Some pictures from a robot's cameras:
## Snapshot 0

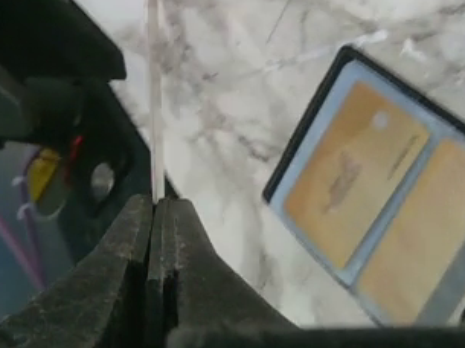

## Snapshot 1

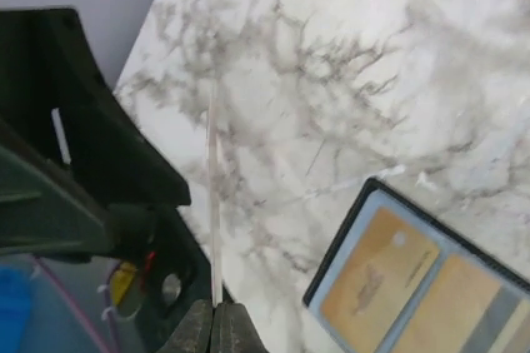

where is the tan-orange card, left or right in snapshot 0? right
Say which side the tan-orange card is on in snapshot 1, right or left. right
